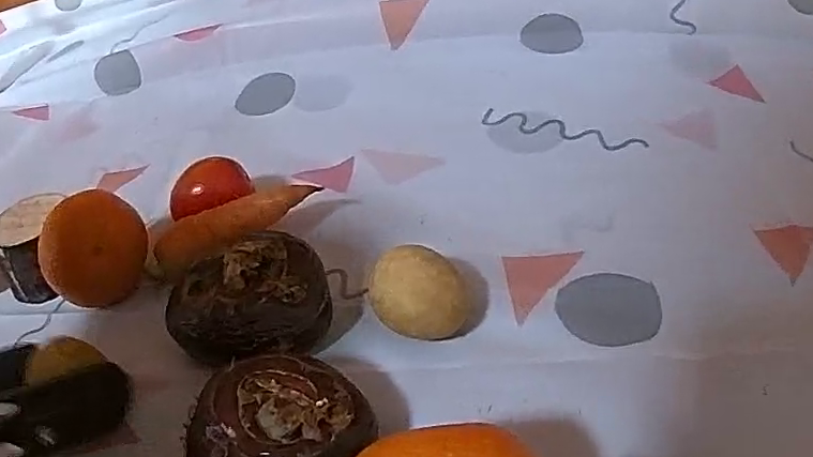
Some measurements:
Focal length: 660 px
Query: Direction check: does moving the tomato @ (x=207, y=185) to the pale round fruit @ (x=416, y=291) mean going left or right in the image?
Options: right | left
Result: right
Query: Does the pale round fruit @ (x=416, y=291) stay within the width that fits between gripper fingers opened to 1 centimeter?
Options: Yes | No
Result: No
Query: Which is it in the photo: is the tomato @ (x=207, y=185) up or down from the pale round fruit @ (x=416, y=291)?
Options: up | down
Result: up
